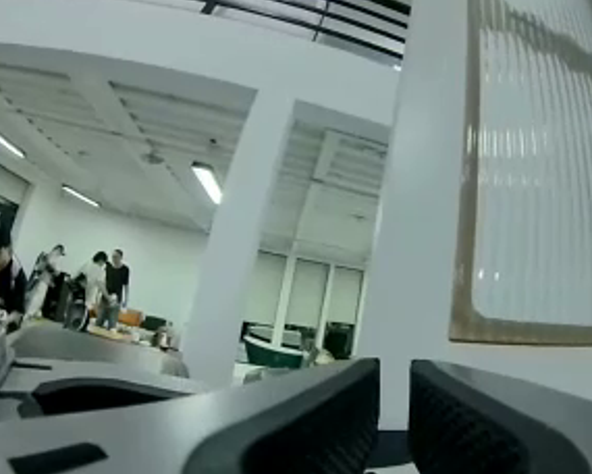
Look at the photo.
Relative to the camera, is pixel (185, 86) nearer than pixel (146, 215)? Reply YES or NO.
YES
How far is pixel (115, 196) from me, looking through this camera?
4.42 m
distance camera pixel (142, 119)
2.83 m
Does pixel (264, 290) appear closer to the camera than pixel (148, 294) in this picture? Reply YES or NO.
NO
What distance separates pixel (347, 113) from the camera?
1.66 m
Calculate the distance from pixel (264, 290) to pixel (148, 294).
1.79 m
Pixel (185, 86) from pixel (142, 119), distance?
1.27 m
